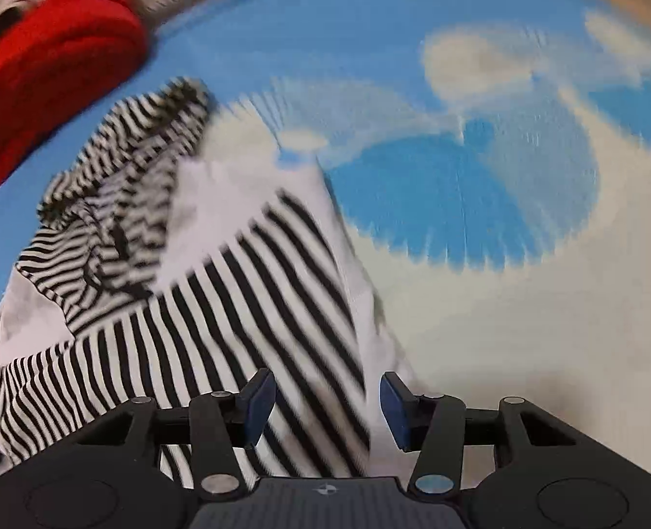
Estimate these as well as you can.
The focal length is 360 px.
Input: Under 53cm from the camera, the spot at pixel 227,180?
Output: yes
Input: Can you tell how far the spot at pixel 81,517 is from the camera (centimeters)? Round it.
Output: 4cm
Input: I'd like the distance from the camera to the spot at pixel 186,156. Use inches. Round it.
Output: 13in
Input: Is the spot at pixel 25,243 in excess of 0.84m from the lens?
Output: no
